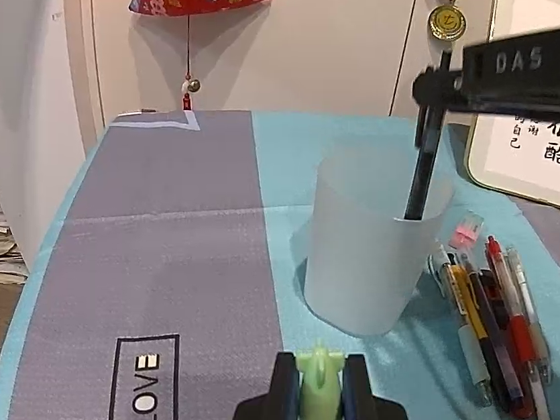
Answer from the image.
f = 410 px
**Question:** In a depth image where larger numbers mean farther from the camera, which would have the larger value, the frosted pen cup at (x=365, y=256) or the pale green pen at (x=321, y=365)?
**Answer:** the frosted pen cup

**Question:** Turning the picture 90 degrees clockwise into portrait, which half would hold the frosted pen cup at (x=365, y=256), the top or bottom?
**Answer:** bottom

